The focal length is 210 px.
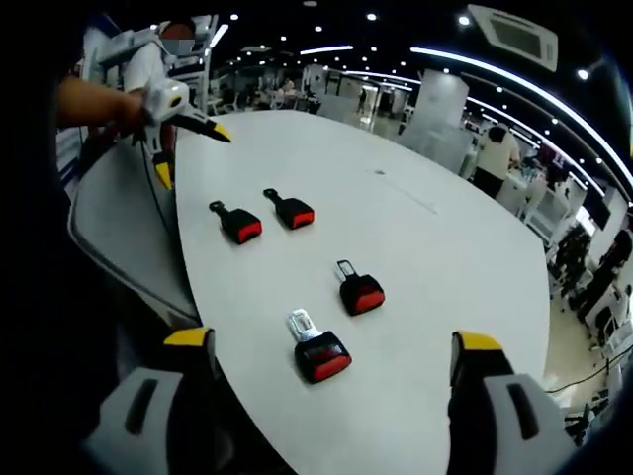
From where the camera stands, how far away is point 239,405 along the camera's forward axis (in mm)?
158

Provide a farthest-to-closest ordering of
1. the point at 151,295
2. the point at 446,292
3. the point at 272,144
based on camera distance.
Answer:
the point at 272,144 → the point at 446,292 → the point at 151,295

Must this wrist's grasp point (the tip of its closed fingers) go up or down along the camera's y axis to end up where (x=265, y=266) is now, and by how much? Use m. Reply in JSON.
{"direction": "up", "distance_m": 0.025}

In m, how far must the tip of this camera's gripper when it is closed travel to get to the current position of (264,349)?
0.126

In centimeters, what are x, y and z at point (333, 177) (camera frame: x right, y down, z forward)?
(2.9, -18.2, 57.3)

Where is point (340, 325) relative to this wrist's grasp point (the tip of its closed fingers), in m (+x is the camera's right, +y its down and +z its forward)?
(0.018, 0.043, 0.124)

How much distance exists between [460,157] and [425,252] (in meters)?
1.116

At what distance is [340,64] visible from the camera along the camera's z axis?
15.454ft

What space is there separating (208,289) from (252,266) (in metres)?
0.076

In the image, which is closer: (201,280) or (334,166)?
(201,280)

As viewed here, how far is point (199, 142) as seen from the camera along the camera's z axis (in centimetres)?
75.3

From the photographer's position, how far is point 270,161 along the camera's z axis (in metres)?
0.611

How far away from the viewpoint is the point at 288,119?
1.288 meters

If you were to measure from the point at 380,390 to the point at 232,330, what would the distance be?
0.613 feet

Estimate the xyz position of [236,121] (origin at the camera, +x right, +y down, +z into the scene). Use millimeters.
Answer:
(-579, -809, 1147)

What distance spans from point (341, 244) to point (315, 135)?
82.5cm

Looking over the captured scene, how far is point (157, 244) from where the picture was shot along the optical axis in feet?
0.808

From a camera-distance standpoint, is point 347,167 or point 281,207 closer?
point 281,207

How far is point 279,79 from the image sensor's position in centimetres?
438.8

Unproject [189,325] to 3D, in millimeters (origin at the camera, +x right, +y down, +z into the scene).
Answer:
(-173, 107, 214)

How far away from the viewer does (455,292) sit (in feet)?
1.026

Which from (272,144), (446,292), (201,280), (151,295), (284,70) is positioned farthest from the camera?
(284,70)

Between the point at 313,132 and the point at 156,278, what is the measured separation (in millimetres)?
1054

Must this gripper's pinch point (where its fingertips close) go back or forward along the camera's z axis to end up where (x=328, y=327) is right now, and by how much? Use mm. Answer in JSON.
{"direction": "forward", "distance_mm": 119}

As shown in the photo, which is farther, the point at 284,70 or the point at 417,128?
the point at 284,70

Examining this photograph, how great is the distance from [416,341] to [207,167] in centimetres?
67.2

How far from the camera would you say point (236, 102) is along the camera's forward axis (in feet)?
12.814
